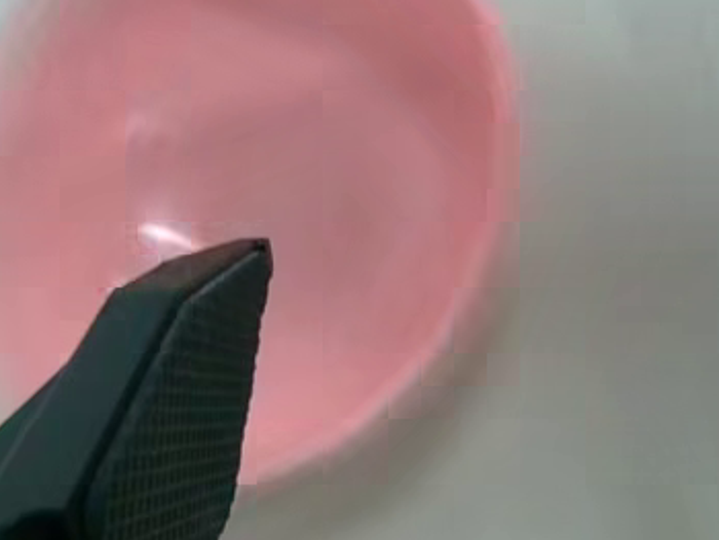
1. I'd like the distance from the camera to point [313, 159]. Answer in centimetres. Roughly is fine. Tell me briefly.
The camera is separated from point [313, 159] by 21 centimetres.
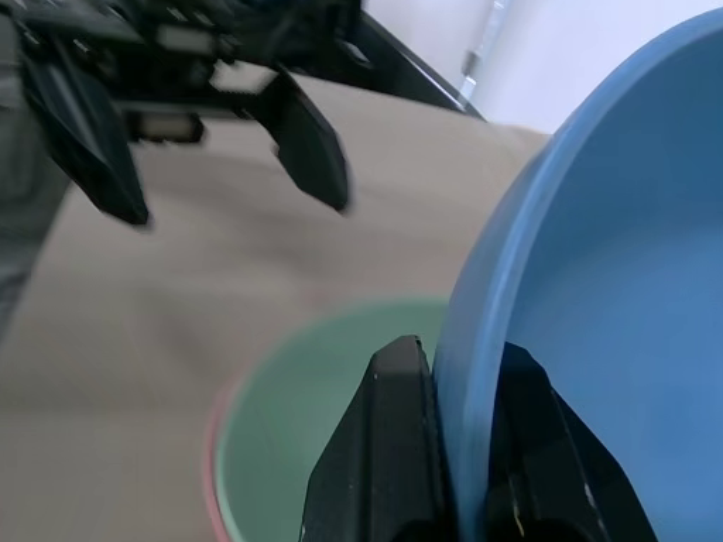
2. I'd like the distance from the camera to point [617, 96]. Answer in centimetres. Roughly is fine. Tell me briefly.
The camera is separated from point [617, 96] by 7 centimetres.
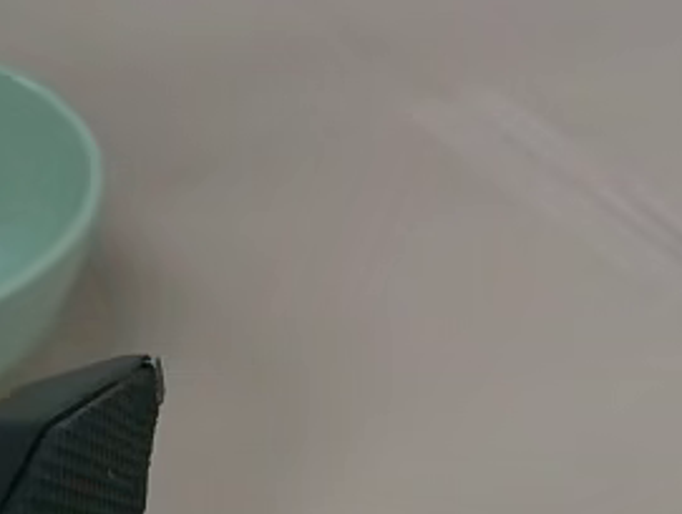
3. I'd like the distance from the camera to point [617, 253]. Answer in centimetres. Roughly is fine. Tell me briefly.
The camera is separated from point [617, 253] by 38 centimetres.
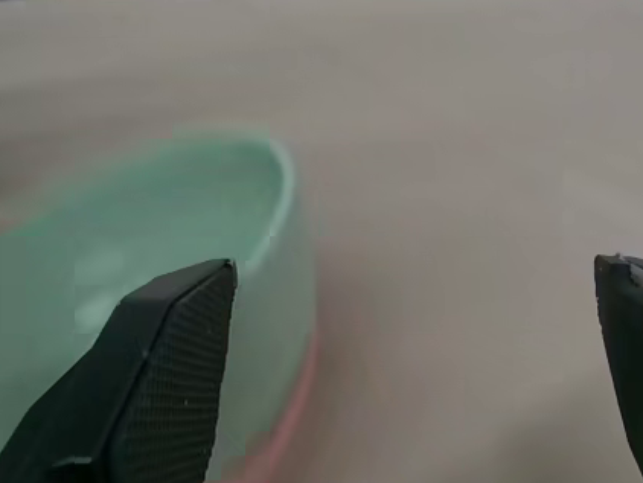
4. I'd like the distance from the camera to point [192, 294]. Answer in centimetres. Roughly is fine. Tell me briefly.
The camera is separated from point [192, 294] by 8 centimetres.
